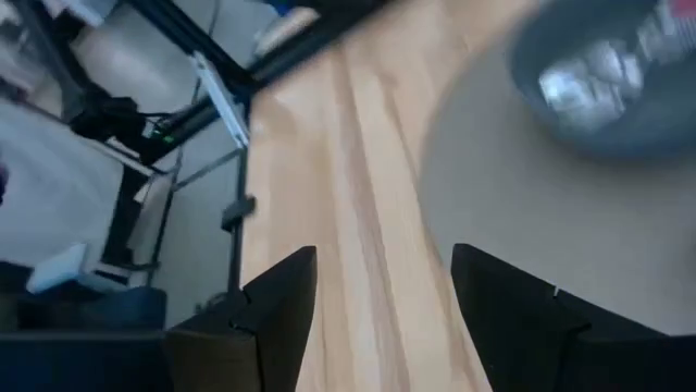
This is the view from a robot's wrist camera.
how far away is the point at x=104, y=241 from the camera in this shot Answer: 2.015 m.
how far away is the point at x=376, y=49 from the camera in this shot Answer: 0.471 m.
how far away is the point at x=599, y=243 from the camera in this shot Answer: 0.233 m.
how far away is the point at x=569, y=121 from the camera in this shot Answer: 0.269 m.
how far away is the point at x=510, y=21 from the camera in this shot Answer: 0.365 m.
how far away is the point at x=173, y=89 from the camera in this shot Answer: 3.547 m.
